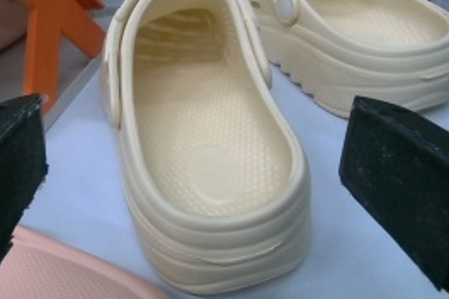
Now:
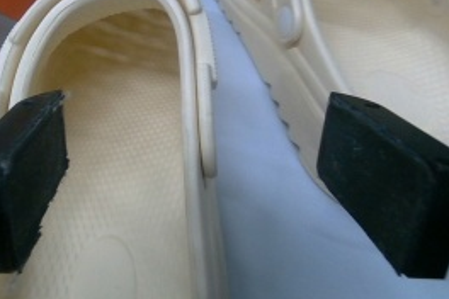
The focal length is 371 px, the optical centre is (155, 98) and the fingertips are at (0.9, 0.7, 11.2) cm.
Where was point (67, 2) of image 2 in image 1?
out of view
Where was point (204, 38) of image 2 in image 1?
[246, 3]
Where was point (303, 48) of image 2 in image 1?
[302, 21]
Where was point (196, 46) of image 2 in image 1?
[242, 10]
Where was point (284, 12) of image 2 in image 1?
[284, 1]
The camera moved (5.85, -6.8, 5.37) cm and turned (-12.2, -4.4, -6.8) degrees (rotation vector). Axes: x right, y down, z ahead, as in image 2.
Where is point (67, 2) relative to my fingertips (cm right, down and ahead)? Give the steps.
Same point in image 1: out of view, so can't triangulate
Depth by eye ≈ 14.3 cm
Right of the camera = (x - centre x) * depth / focal length = (67 - 155) * 14.3 / 371 = -3.4 cm
Down from the camera = (y - centre y) * depth / focal length = (2 - 98) * 14.3 / 371 = -3.7 cm
From the fingertips = (right, down, depth) - fingertips = (-3.4, -3.7, 14.3) - (0.9, 0.7, 11.2) = (-4.3, -4.4, 3.1) cm
Between the fingers? no
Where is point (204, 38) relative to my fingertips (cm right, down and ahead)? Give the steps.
Same point in image 1: (246, 3)
Lens distortion: small
Corrected for the turn = (246, 3) rotated by (12.2, 4.4, 6.8) degrees = (302, -76)
Parallax in y = -76 - 38 = -114 px
Pixels from centre = -76 - 98 = -174 px
Depth = (focal length * move down - pixels from centre * move ahead) / parallax = (371 * (-6.8) - (-174) * 5.37) / (-114) = (-2522.8 - (-934.38)) / (-114) = -1588.42 / (-114) = 13.9 cm
Right of the camera = (x - centre x) * depth / focal length = (204 - 155) * 13.9 / 371 = 1.8 cm
Down from the camera = (y - centre y) * depth / focal length = (38 - 98) * 13.9 / 371 = -2.2 cm
From the fingertips = (right, down, depth) - fingertips = (1.8, -2.2, 13.9) - (0.9, 0.7, 11.2) = (0.9, -2.9, 2.7) cm
Between the fingers? no
